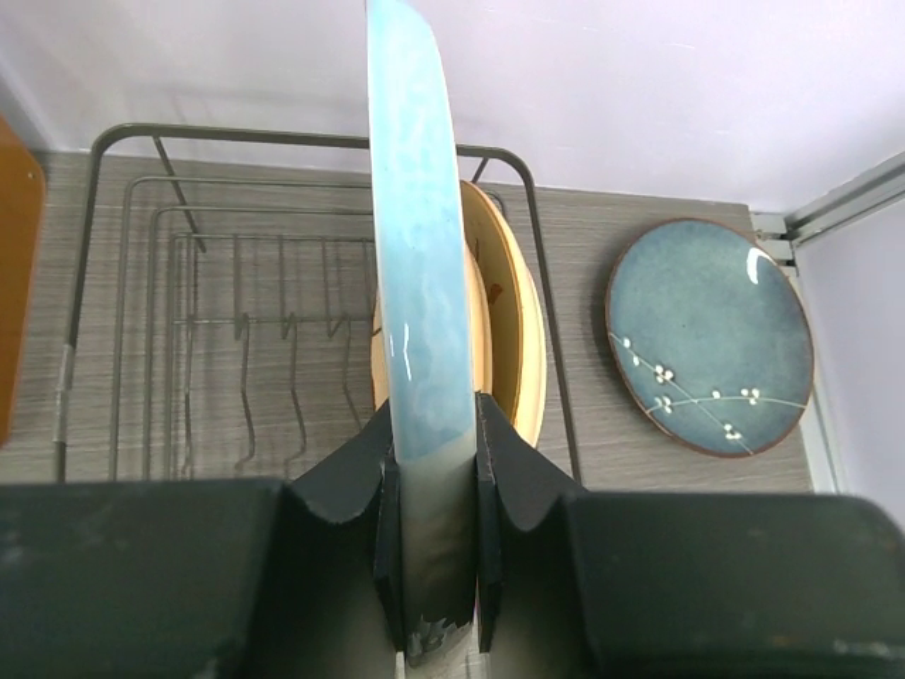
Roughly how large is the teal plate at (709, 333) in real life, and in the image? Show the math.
Actual span: about 21.0 cm
Edges: (662, 224), (759, 452)
Apparent span = sqrt((759 - 662)^2 + (452 - 224)^2) = 248 px
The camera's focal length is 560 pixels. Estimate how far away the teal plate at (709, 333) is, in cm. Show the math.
Distance = focal length * actual span / apparent span = 560 * 21.0 / 248 = 47.4 cm
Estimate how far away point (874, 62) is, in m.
0.38
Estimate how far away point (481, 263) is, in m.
0.25
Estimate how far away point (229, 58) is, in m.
0.32
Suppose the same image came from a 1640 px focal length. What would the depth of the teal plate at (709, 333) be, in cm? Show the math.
Distance = focal length * actual span / apparent span = 1640 * 21.0 / 248 = 138.9 cm
